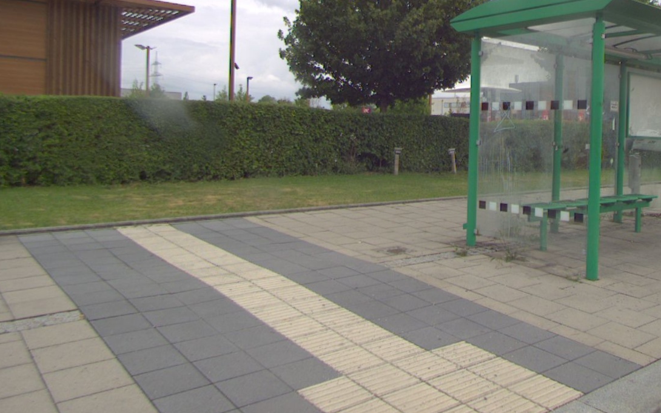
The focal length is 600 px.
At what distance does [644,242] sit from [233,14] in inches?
593

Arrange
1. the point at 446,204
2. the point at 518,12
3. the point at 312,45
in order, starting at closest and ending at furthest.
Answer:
the point at 518,12 < the point at 446,204 < the point at 312,45

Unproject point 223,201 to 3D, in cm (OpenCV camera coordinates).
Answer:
(-147, -8, 877)

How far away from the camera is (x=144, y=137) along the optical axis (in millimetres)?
10885

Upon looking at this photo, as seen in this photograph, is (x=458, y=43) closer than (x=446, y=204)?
No

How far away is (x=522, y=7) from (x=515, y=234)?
2.53 meters

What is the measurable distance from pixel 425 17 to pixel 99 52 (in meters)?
8.46

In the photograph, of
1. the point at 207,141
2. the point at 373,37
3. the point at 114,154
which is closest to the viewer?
the point at 114,154

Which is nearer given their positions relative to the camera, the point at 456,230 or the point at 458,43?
the point at 456,230

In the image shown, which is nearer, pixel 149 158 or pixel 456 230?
pixel 456 230

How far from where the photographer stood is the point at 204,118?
11221 millimetres

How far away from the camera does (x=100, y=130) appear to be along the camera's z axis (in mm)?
10359

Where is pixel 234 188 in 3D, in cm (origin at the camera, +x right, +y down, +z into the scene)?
(-152, -30, 1013)

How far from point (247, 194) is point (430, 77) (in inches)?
232

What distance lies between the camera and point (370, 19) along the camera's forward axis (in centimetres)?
1214

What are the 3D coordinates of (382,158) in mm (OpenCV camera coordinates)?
(1219, -1062, 13944)

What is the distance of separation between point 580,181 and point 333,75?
6.25 m

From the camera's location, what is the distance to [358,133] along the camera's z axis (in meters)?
13.2

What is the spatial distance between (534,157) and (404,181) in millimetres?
7633

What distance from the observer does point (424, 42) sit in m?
11.9

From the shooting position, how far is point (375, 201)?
356 inches

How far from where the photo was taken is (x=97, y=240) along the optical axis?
6351mm

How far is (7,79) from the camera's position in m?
15.1
